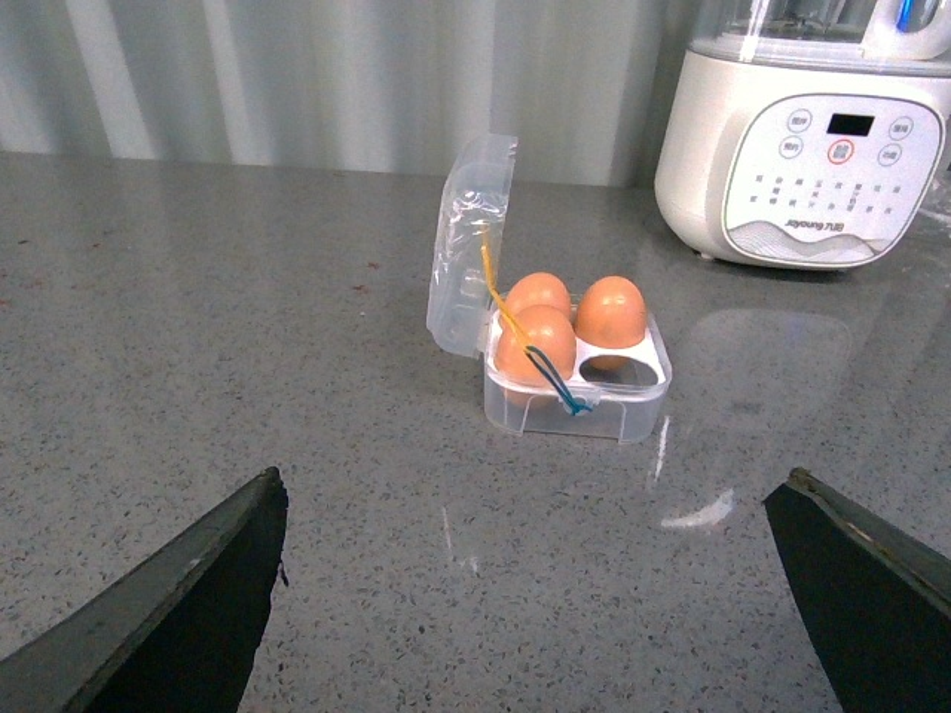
(1) Say whether the box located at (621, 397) is less than 0.13 metres from the pincer tips. Reply YES or NO.
Solution: NO
